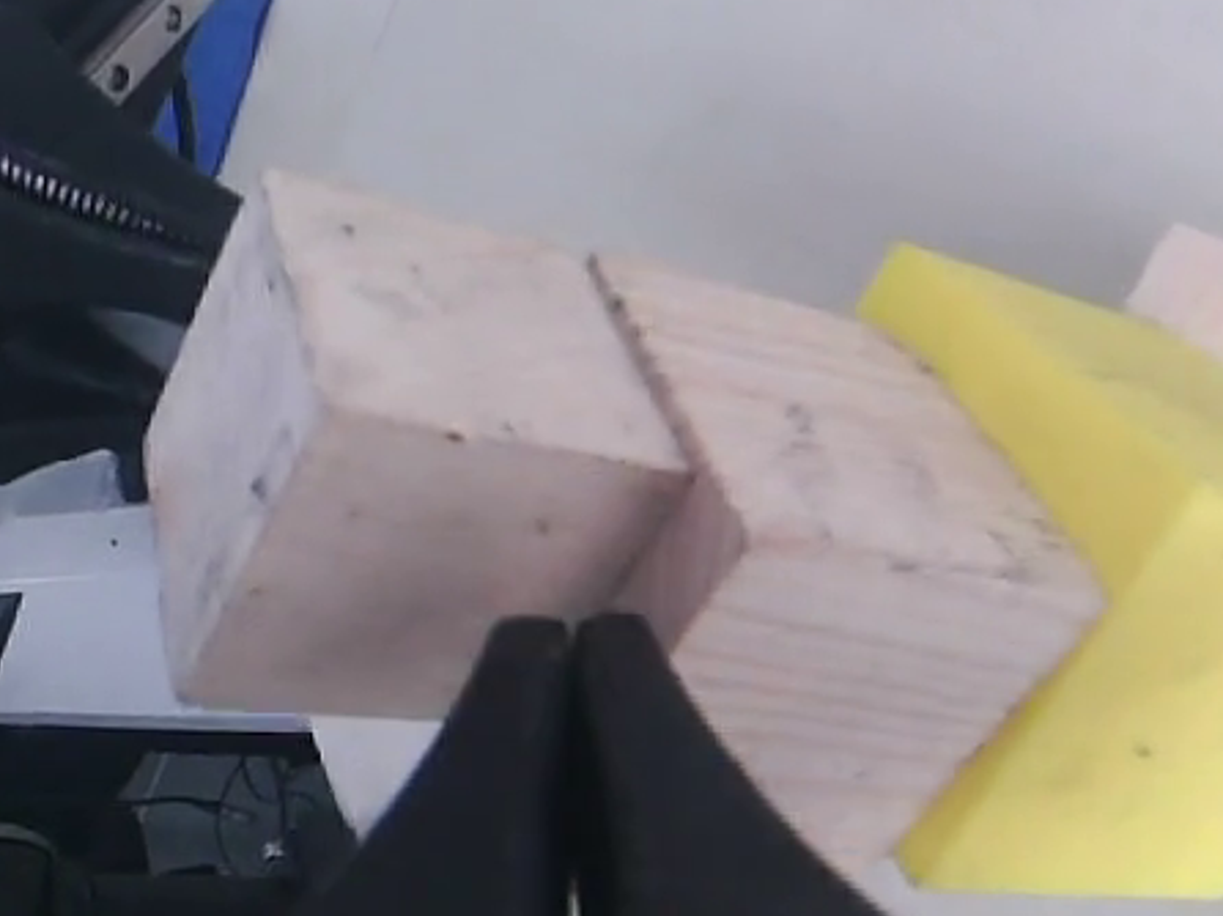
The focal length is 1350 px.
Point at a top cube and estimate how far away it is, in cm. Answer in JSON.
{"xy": [409, 456], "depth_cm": 12.2}
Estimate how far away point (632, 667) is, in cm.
10.4
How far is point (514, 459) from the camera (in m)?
0.126
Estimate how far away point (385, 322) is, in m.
0.132
